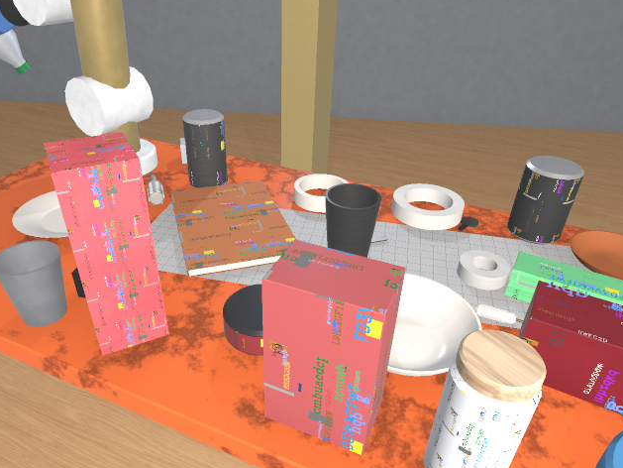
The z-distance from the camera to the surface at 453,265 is 25.6 inches.
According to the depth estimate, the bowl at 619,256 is 26.7 inches from the camera.
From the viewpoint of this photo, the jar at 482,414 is 12.4 inches away.
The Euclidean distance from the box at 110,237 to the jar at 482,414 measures 13.2 inches.
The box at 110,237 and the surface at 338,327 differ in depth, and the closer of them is the surface at 338,327.
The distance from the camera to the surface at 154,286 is 18.7 inches.
